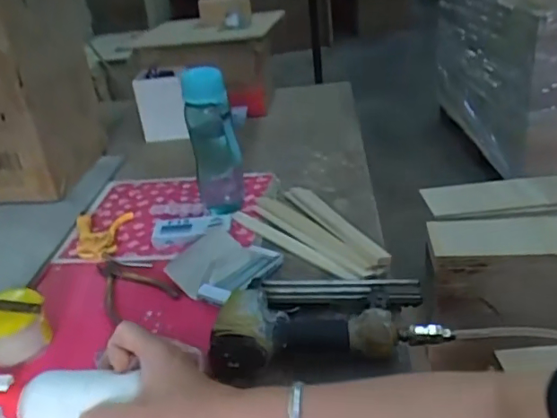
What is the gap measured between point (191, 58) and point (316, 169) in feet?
1.630

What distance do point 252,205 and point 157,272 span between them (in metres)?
0.223

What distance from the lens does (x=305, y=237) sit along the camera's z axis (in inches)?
31.59

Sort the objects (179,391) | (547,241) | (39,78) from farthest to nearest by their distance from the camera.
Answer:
(39,78), (547,241), (179,391)

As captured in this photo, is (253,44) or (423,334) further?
(253,44)

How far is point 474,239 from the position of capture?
2.988ft

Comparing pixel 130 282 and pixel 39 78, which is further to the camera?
pixel 39 78

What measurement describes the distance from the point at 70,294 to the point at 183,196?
0.298 metres

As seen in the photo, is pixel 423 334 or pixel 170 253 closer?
pixel 423 334

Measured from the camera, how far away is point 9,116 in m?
0.906

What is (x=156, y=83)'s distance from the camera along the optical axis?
1245 millimetres

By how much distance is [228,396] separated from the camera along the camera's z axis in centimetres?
42.7

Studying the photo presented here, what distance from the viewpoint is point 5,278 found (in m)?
0.792

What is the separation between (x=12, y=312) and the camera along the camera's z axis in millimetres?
625

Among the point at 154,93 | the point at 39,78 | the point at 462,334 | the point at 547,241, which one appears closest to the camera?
the point at 462,334

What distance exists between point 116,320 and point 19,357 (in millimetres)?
119

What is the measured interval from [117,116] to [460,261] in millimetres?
1120

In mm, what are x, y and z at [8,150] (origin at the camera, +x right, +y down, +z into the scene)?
(-486, -106, 948)

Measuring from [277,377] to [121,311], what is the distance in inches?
10.27

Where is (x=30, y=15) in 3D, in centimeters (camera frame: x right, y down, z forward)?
(-44.6, -34.7, 94.6)

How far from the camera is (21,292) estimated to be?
65.1 centimetres

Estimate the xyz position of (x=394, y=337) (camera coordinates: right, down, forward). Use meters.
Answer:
(0.122, 0.136, 0.556)

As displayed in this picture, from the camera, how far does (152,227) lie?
2.988 ft
